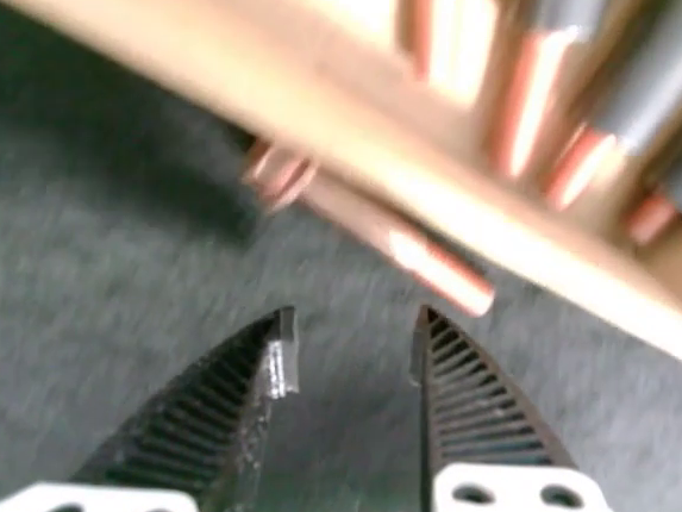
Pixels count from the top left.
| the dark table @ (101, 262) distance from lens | 12.9 centimeters |
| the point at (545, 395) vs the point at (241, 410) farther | The point at (545, 395) |
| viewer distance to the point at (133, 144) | 11.9 centimeters |
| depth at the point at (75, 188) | 12.2 centimeters |
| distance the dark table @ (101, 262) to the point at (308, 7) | 7.5 centimeters |
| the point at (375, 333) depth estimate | 14.0 centimeters |
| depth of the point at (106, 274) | 13.1 centimeters |
